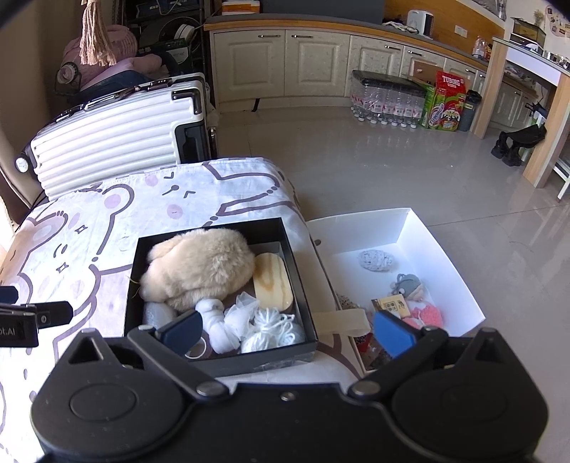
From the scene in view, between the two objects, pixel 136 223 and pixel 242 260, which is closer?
pixel 242 260

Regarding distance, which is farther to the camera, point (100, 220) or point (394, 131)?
point (394, 131)

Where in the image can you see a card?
(389, 306)

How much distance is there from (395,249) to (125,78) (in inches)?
34.65

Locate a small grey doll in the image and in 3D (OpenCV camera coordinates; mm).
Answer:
(405, 284), at (245, 78, 523)

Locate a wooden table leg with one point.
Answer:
(551, 134)

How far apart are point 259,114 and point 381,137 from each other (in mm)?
622

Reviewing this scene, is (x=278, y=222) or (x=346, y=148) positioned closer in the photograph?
(x=278, y=222)

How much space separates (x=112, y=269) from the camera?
36.0cm

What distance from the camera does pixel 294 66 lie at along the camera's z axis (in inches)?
44.81

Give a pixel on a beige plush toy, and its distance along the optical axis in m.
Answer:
(199, 265), 0.290 m

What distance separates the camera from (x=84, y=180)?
19.65 inches

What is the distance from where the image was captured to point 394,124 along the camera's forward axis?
1.23m

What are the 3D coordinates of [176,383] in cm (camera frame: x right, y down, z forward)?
(-2.8, 3.4, 5.6)

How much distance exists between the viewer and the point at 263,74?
1.14m

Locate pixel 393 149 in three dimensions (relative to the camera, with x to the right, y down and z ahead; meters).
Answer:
(0.447, -0.428, 1.043)

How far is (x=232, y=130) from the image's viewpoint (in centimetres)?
110.3

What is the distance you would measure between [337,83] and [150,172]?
1180 mm

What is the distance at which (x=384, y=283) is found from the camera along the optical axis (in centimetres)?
55.3

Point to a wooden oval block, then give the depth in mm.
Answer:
(273, 281), 334 mm

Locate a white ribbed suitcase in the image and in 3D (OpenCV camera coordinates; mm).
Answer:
(117, 135), at (-381, -247, 458)

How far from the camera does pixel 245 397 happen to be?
2.09 inches

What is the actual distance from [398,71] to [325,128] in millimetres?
688
